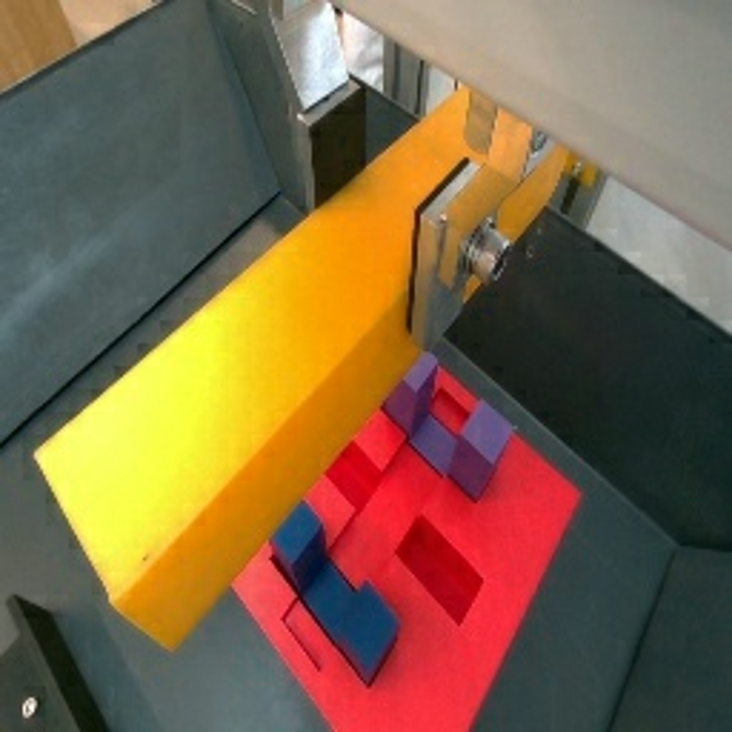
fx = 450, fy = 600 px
The camera sees point (x=659, y=590) at a depth of 38.8 centimetres.
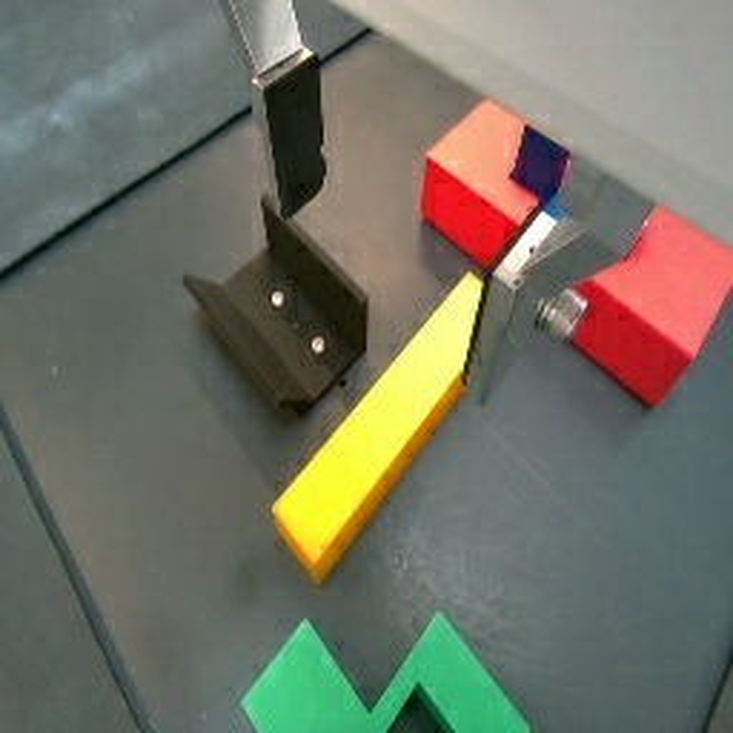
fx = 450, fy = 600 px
The camera sees point (x=210, y=138) at a depth of 48.0 centimetres.
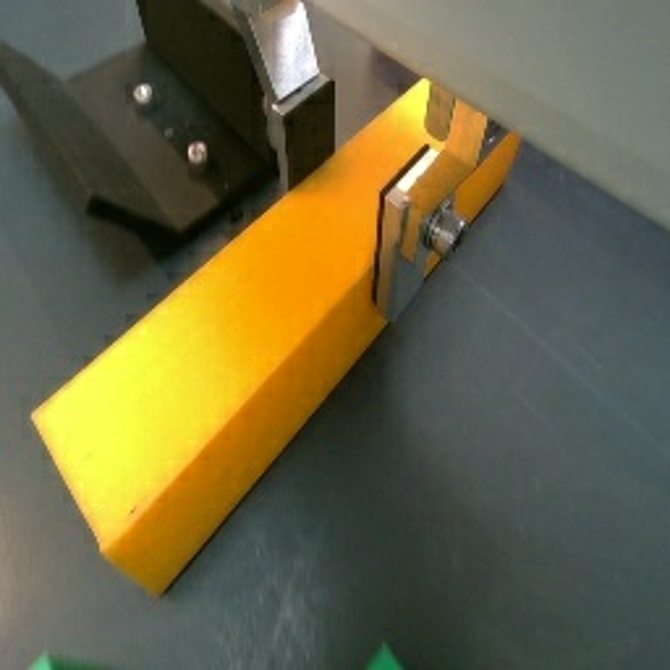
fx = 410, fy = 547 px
The camera sees point (x=529, y=438) at a depth of 14.4 centimetres.
